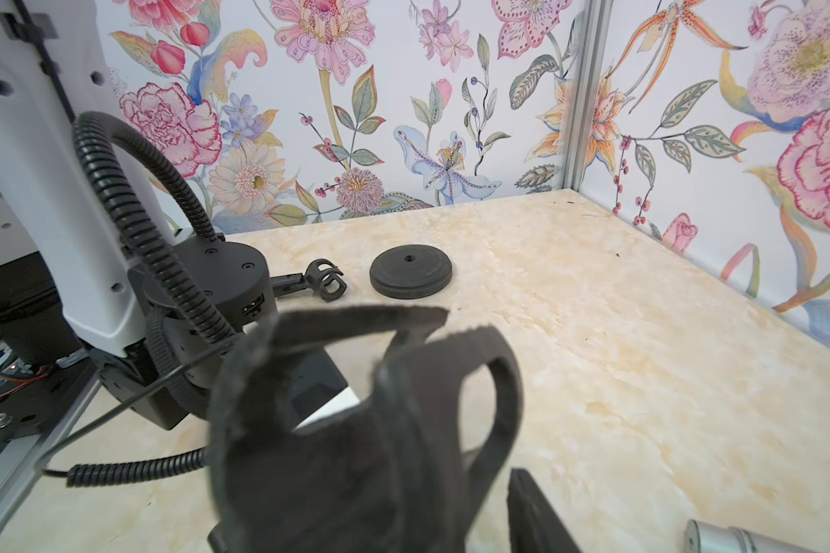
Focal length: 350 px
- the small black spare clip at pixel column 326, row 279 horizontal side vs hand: left
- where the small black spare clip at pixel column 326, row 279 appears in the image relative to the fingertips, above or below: above
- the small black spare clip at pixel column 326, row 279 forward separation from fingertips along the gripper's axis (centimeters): 35.1
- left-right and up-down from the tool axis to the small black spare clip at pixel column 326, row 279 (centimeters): left by 15.6 and down by 9.6
